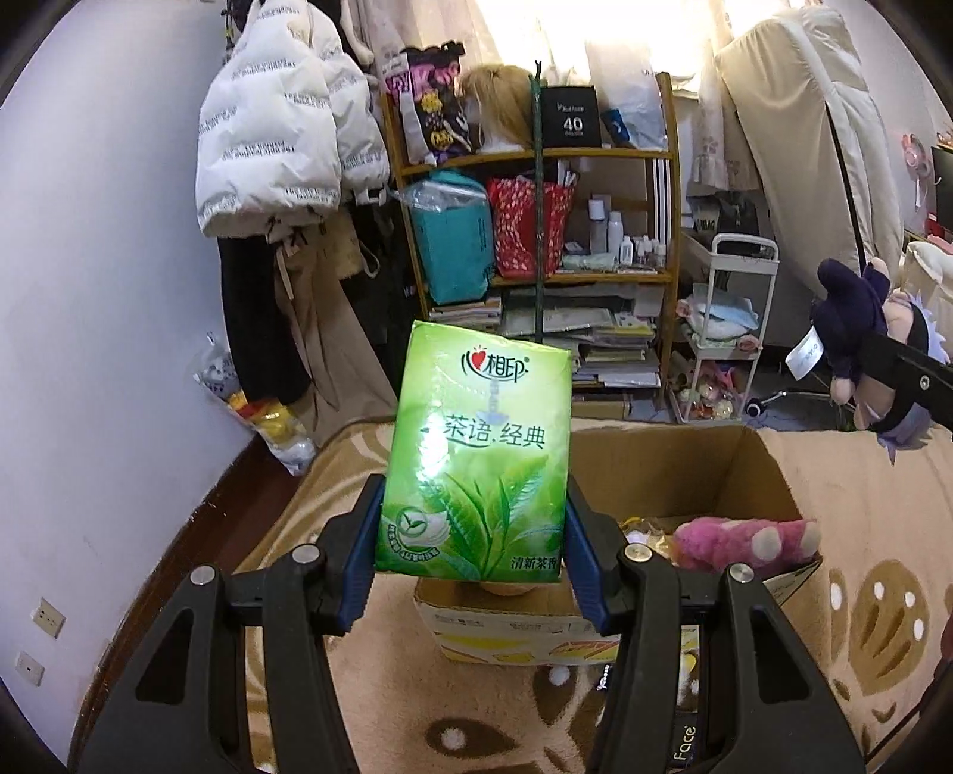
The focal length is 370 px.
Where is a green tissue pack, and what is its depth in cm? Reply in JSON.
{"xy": [475, 493], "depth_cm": 9.3}
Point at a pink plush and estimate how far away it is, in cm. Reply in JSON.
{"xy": [709, 544], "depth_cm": 18.7}
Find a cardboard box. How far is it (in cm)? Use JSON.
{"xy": [670, 474], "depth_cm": 27.0}
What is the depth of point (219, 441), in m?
0.936
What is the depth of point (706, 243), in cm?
66.4
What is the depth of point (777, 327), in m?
1.048
